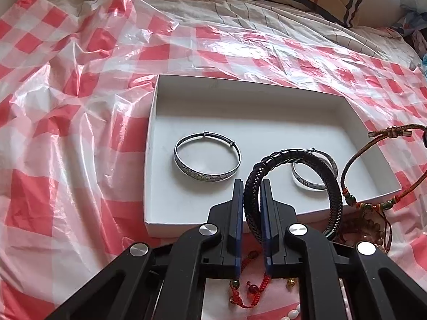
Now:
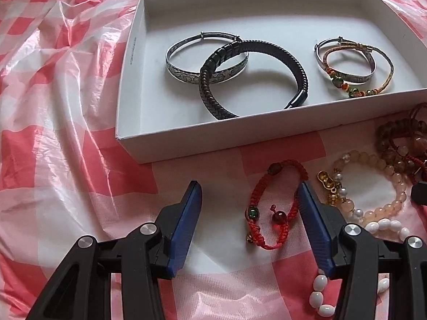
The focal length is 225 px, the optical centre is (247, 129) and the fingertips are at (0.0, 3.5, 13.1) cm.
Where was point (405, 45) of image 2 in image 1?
[366, 153]
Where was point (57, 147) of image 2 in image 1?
[72, 205]
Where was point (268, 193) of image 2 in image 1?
[246, 271]
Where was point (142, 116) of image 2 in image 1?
[152, 198]
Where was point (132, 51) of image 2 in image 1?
[150, 137]
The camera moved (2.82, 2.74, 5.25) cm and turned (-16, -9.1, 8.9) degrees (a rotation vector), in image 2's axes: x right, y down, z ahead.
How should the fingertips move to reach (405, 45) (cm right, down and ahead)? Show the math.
In image 1: (366, 153)
Lens distortion: too large to triangulate
Depth ≈ 20.8 cm
Right of the camera ≈ 19.0 cm
Down from the camera ≈ -10.2 cm
Offset = (right, down, depth) − fingertips = (19.0, -10.2, 20.8) − (0.0, 3.5, 13.1) = (19.0, -13.7, 7.7) cm
Between the fingers? no
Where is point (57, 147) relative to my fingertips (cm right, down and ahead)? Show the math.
In image 1: (72, 205)
Lens distortion: too large to triangulate
Depth ≈ 12.3 cm
Right of the camera ≈ -14.4 cm
Down from the camera ≈ 1.4 cm
Offset = (right, down, depth) − fingertips = (-14.4, 1.4, 12.3) − (0.0, 3.5, 13.1) = (-14.4, -2.1, -0.8) cm
Between the fingers? no
